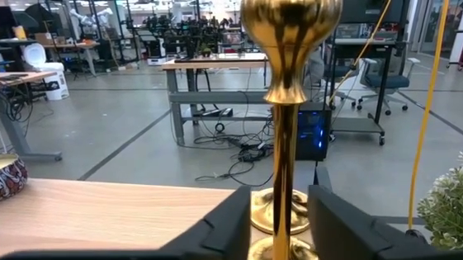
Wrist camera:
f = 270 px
quick check: the patterned bowl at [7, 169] left or right of the tool tip
left
Advance the TCP 7 centimetres along its approach direction: would it remain short of the patterned bowl?
yes
What horizontal-and-vertical displacement aligns the gripper with the gold holder at [262, 196]? [cm]
0.2 centimetres left and 8.0 centimetres down
My hand camera: how far up or down to the brass candle stick holder at [287, 24] from my aim? [cm]
6.1 centimetres up
